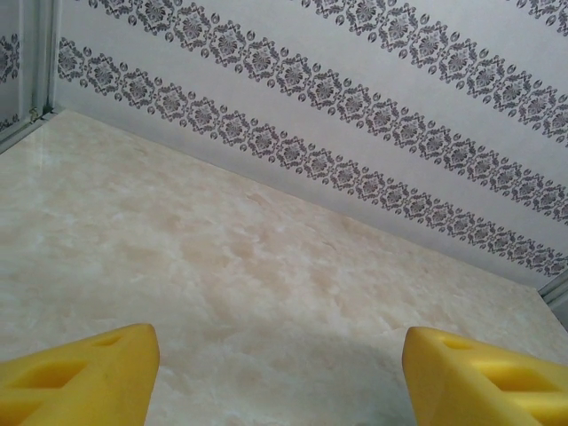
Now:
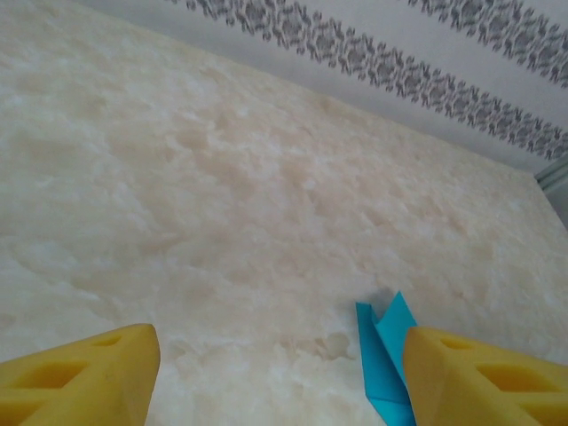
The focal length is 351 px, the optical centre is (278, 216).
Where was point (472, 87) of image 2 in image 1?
[468, 213]
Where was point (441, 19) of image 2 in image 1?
[436, 163]
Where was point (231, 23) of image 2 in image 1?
[272, 161]
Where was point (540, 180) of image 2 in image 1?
[543, 295]
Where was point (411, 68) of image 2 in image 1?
[415, 197]
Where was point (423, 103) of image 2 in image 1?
[428, 224]
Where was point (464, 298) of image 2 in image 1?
hidden
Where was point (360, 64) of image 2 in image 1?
[373, 192]
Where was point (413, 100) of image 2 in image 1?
[419, 221]
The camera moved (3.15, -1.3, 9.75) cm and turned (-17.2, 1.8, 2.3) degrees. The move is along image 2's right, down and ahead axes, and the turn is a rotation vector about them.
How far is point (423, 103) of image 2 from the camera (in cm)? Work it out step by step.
Same point in image 1: (428, 224)
Lens distortion: small
With the camera's turn undone = (428, 224) rotated by (17.2, -1.8, -2.3) degrees = (419, 111)
Parallax in y = 111 − 103 = 8 px, too small to triangulate
Depth by eye ≈ 65.7 cm
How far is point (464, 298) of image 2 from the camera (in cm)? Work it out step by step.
Same point in image 1: hidden, so can't triangulate
Depth by eye ≈ 45.4 cm
